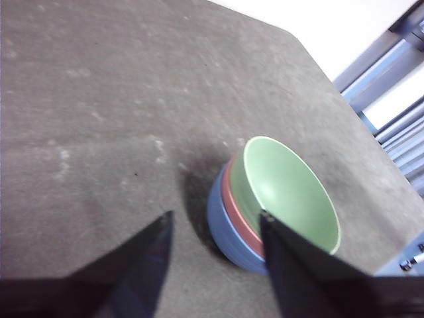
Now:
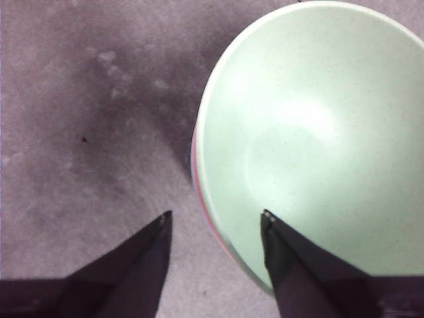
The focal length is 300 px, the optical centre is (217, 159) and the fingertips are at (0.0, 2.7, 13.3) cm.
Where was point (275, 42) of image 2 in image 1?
[255, 154]
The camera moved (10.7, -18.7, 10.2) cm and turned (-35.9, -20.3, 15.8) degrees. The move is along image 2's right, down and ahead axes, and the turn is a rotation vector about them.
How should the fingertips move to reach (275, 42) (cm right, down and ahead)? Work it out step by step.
Match in image 1: (255, 154)
Lens distortion: small
Without the rotation = (255, 154) rotated by (35.9, 20.3, -15.8) degrees = (367, -119)
Shift in y = -119 - 42 = -161 px
Pixels from centre = -119 - 159 = -278 px
Depth = (focal length × move down - pixels from centre × move ahead) / shift = (300 × (-18.7) - (-278) × 10.2) / (-161) = (-5610 - (-2835.6)) / (-161) = -2774.4 / (-161) = 17.2 cm
Right of the camera = (x - centre x) × depth / focal length = (275 - 217) × 17.2 / 300 = 3.3 cm
Down from the camera = (y - centre y) × depth / focal length = (42 - 159) × 17.2 / 300 = -6.7 cm
From the fingertips = (right, down, depth) - fingertips = (3.3, -6.7, 17.2) - (0.0, 2.7, 13.3) = (3.3, -9.4, 3.9) cm
Between the fingers? no
